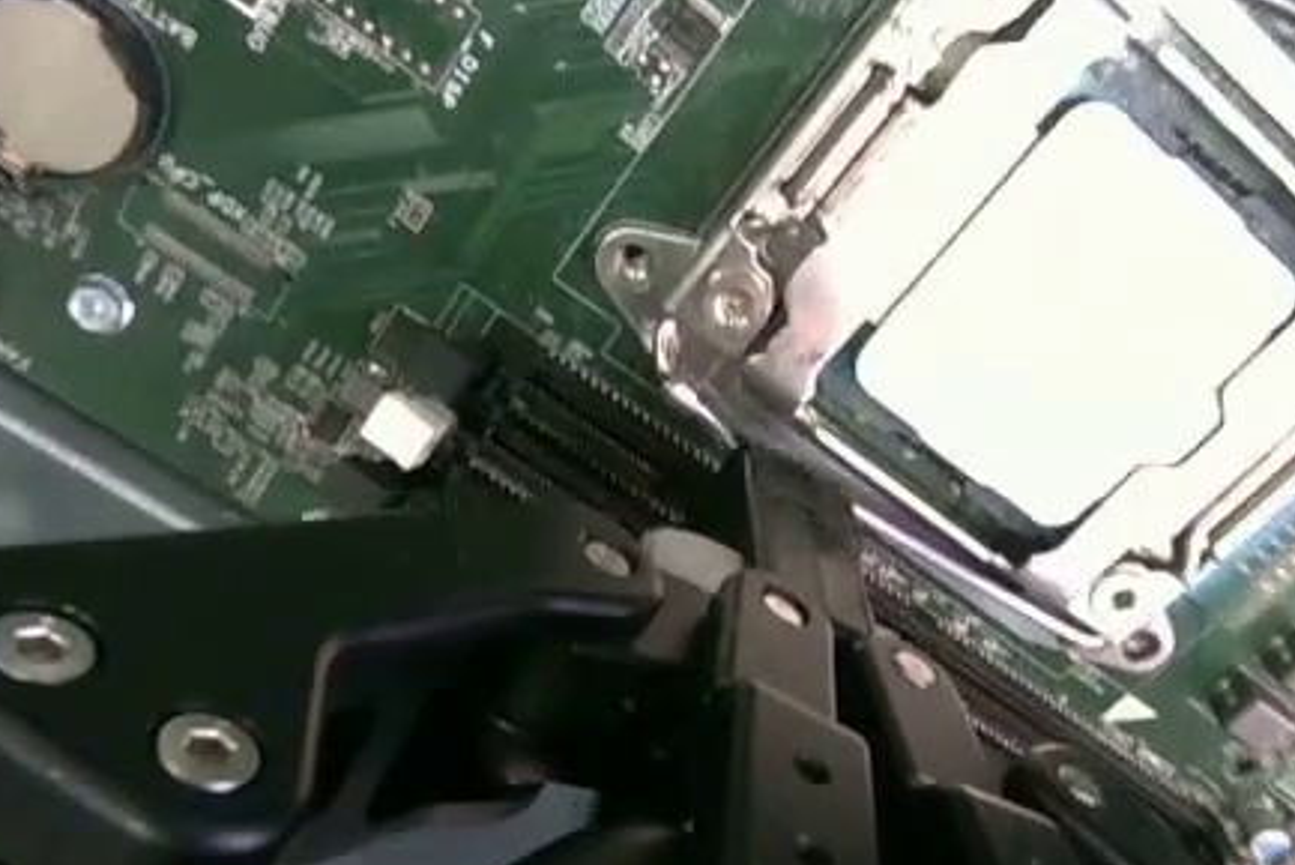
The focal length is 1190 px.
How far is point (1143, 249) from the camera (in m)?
0.141
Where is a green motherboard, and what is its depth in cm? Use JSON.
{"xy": [312, 231], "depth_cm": 15.0}
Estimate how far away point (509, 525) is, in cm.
11.3
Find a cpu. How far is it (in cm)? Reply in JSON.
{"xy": [1093, 294], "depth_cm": 14.4}
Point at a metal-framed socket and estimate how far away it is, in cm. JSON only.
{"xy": [770, 282], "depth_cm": 14.6}
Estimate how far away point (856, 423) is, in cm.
15.8
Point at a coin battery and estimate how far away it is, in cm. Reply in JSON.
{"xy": [58, 76], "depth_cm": 13.5}
